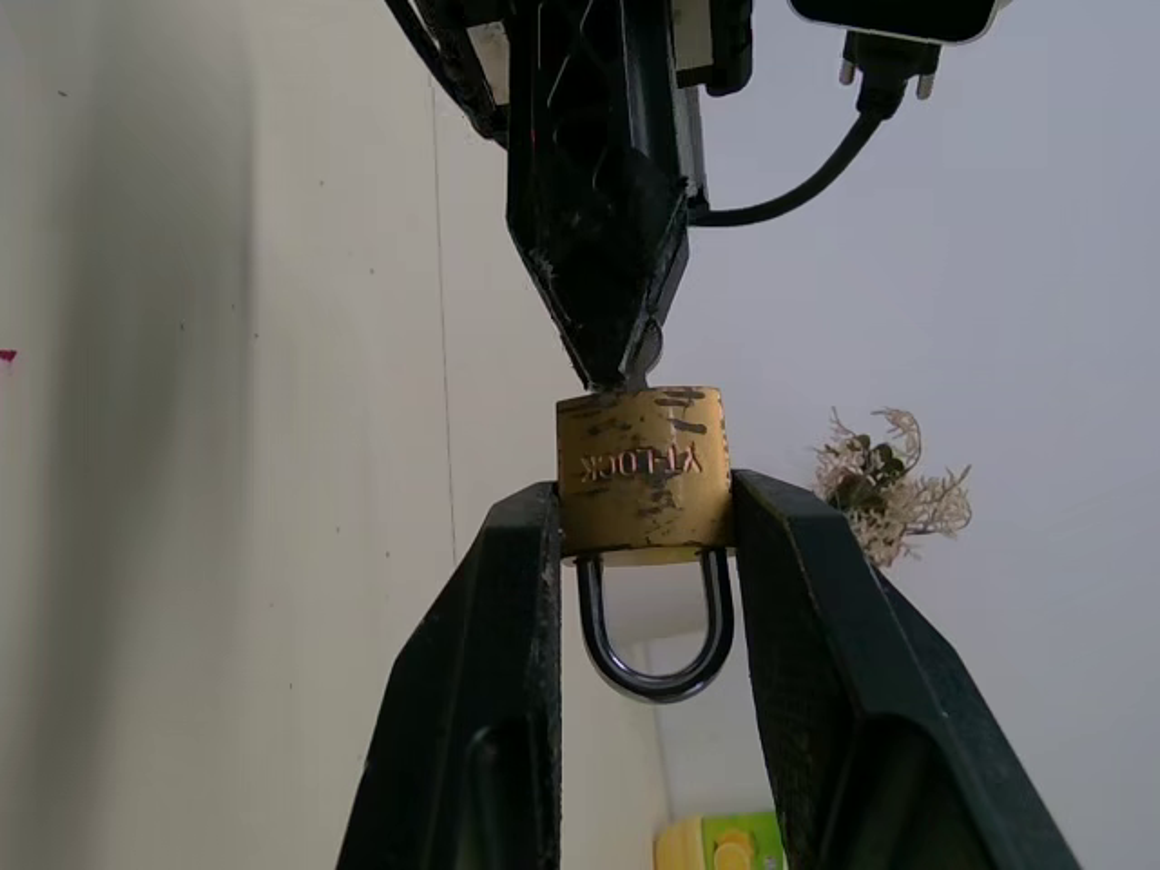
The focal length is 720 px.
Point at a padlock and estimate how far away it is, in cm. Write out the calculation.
Position in the image: (646, 452)
Opposite edges: (640, 390), (653, 700)
Apparent size = √((653 - 640)² + (700 - 390)²) = 310 px
Physical size ≈ 4.6 cm
Depth = focal length × physical size / apparent size = 720 × 4.6 / 310 = 10.7 cm
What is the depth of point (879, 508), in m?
0.592
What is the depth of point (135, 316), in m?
0.169
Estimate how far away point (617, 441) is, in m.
0.099
